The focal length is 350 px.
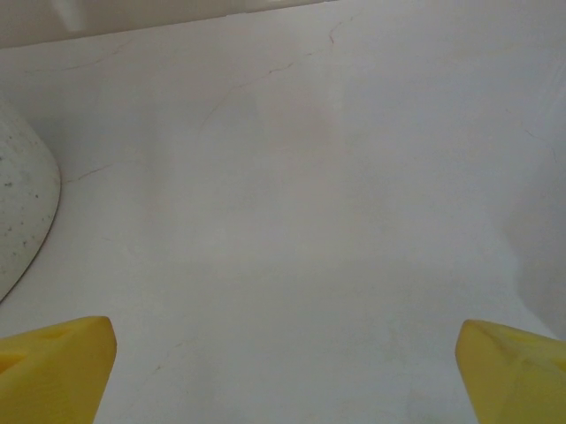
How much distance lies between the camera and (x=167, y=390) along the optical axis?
0.145 metres

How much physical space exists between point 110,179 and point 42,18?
0.876 ft

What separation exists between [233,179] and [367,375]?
13.1 cm

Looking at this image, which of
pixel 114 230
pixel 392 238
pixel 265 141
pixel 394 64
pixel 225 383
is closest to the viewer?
pixel 225 383

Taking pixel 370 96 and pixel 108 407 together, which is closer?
pixel 108 407

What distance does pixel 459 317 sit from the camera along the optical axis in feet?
0.477

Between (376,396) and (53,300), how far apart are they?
16.4cm

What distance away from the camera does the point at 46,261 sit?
0.196 m

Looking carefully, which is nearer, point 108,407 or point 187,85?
point 108,407

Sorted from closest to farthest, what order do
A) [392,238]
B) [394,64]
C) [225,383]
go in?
1. [225,383]
2. [392,238]
3. [394,64]

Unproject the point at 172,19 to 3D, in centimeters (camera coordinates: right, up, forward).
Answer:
(-11.7, 20.6, 36.9)

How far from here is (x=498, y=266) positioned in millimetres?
156

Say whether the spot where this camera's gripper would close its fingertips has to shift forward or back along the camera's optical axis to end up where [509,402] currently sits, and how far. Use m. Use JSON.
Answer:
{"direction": "back", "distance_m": 0.019}

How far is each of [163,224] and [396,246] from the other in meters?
0.129

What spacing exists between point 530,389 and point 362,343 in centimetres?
8.1

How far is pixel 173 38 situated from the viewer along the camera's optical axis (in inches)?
13.38

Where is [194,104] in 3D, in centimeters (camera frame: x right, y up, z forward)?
(-6.8, 8.4, 27.0)

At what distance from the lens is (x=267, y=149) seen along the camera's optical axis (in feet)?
0.745

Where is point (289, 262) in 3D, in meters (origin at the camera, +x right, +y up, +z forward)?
(0.004, -0.025, 0.173)

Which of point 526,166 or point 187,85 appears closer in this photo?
point 526,166

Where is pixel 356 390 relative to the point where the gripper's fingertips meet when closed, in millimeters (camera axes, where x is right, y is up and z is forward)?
(28, -36, 41)

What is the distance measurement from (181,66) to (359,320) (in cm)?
26.3

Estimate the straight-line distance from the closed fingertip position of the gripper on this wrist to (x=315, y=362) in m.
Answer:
0.059

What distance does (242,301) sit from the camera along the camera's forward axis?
0.164 meters

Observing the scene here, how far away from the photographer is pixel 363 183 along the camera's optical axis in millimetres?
198

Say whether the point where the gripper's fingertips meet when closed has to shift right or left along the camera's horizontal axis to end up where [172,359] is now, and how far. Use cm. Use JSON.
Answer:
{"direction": "left", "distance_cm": 5.0}

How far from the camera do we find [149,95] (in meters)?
0.284
